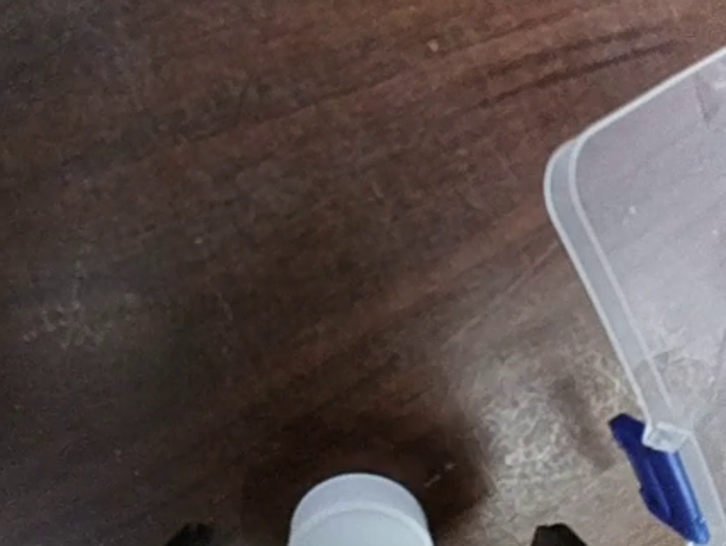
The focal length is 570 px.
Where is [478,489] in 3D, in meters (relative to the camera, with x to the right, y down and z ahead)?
(0.024, 0.045, 0.112)

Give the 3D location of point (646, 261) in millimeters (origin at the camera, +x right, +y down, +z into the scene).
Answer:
(60, -2, 110)

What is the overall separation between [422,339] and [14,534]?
103mm

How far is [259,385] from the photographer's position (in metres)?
0.11

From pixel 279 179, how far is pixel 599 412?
0.266 ft

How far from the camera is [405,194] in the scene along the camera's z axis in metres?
0.11

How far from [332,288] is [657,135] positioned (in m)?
0.07

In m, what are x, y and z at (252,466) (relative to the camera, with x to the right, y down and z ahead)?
(-0.022, 0.039, 0.108)

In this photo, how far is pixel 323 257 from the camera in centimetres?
10.6

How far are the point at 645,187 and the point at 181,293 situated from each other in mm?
96

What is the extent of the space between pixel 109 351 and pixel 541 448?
0.294 ft

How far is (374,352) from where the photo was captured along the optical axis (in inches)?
4.25

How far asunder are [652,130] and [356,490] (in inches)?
3.71

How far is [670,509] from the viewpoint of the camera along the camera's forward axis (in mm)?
89

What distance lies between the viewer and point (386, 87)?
4.09 inches

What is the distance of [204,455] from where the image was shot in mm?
107

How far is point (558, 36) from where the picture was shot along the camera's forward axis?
105mm

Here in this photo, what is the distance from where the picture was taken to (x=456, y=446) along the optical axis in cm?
11.1
